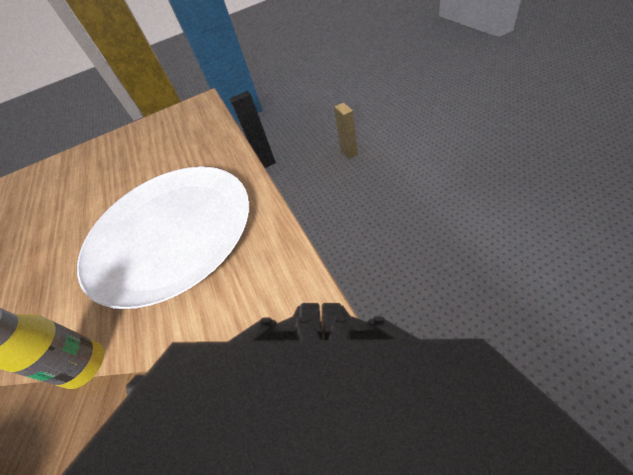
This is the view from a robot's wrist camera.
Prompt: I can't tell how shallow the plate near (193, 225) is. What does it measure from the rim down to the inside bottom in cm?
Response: 1

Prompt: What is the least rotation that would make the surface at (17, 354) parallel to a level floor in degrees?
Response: 66

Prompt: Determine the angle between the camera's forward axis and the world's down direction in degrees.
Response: 39

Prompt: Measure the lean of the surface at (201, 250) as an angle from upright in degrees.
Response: 90

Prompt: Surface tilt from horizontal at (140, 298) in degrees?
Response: 21

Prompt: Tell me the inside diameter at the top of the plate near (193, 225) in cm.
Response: 21

